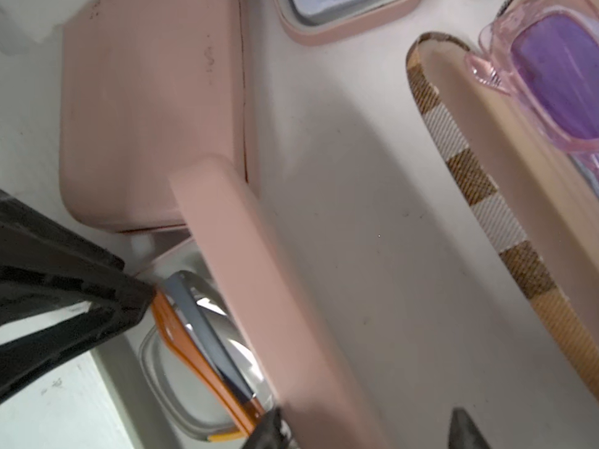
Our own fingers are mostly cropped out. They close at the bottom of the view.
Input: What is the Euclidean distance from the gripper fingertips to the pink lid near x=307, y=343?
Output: The gap is 23 mm.
